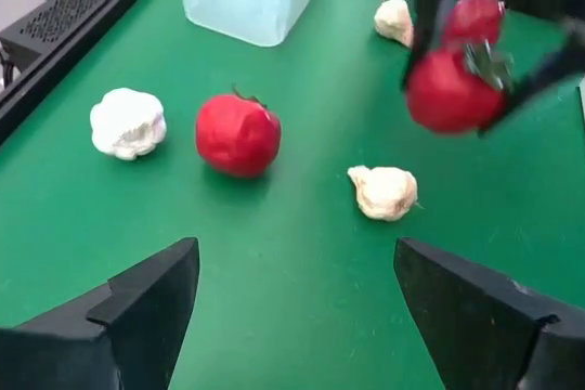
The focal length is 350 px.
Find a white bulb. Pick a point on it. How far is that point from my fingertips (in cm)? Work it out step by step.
Where the fingertips would meet: pixel (298, 260), depth ≈ 11.0 cm
White bulb: pixel (128, 121), depth ≈ 27.5 cm
Forward = object depth - fingertip depth = 27.5 - 11.0 = 16.5 cm
Right of the fingertips ≈ -11.8 cm
Down from the fingertips ≈ -8.0 cm
Straight-line distance = sqrt(forward^2 + right^2 + down^2) = sqrt(16.5^2 + (-11.8)^2 + (-8.0)^2) = 21.8 cm
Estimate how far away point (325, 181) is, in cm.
31.6
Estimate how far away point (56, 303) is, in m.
0.243
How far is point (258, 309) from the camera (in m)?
0.253
